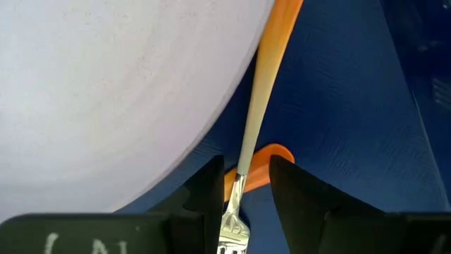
From the hand's current position, the plate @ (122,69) is to the left.
In the tool frame, the plate's up/down displacement from the approach line is 46 mm up.
Aiming the tool tip at the fork @ (235,232) without moving forward requires 6 mm left and 39 mm down.
